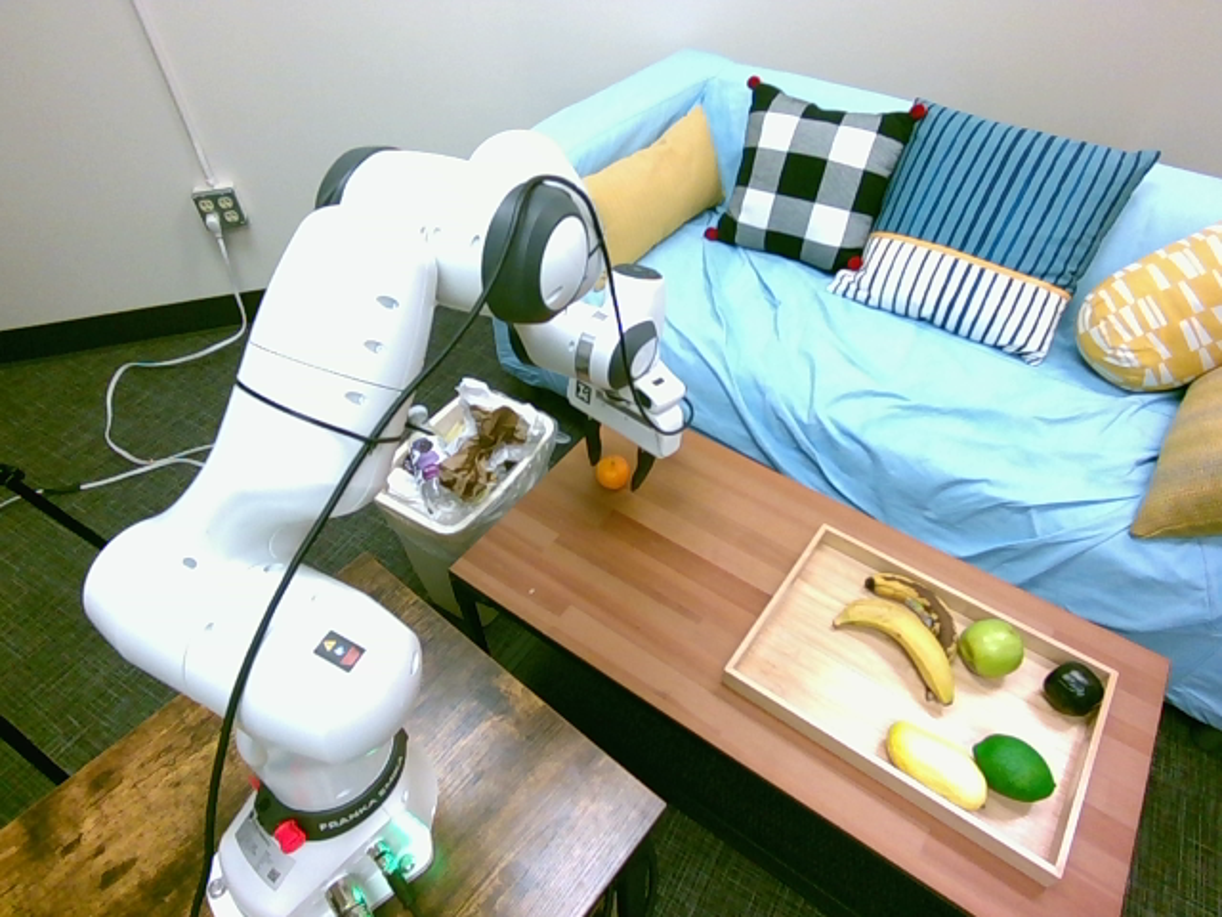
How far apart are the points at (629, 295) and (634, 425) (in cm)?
21.3
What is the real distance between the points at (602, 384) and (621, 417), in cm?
16.2
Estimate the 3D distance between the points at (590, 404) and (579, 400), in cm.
2.4
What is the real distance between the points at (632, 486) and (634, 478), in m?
0.017
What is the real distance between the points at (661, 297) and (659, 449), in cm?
21.9
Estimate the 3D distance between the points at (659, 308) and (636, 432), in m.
0.194
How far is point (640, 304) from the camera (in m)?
0.973
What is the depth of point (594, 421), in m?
1.185
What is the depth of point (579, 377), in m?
0.975
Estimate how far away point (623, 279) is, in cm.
97.9
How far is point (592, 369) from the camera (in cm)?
95.3
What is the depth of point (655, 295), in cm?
99.2
